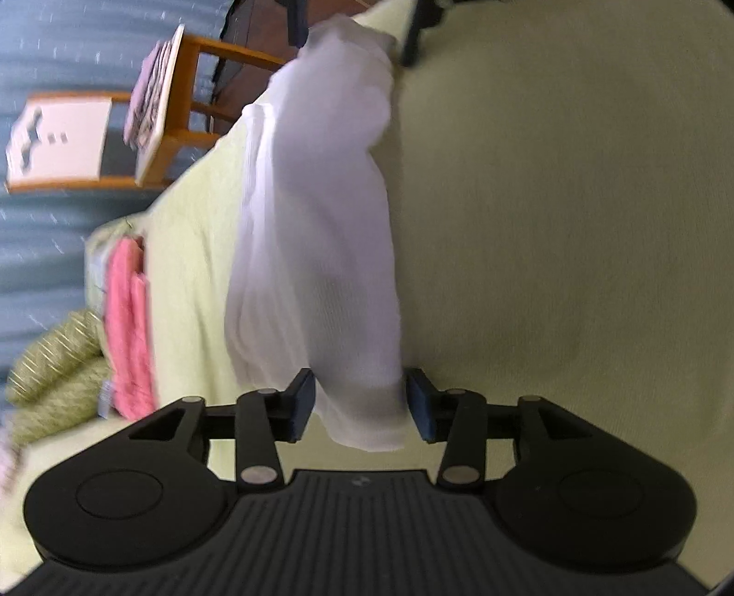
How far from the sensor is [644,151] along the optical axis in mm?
82

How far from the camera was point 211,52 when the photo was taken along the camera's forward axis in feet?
2.56

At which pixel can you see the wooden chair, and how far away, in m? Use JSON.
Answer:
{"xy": [182, 113], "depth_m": 0.725}

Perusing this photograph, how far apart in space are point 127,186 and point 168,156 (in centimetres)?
25.2

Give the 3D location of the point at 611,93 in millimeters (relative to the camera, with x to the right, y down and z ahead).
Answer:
(90, -75, 87)

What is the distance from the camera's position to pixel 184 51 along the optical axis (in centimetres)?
70.4

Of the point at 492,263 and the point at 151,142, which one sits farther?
the point at 151,142

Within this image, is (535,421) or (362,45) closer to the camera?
(535,421)

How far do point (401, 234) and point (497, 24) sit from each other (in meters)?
0.11

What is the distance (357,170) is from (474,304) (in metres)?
0.08

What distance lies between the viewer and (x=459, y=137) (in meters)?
0.13

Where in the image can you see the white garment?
(317, 238)

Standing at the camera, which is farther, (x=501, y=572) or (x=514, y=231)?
(x=514, y=231)

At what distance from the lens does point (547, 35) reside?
0.327 ft

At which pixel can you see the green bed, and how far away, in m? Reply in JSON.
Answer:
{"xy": [552, 228], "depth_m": 0.111}

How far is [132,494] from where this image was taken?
0.05 meters

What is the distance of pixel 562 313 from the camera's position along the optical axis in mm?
109

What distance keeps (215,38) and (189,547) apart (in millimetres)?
1948

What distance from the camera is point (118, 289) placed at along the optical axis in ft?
2.10

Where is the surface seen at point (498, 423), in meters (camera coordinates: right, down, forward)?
(0.037, 0.035, 0.088)
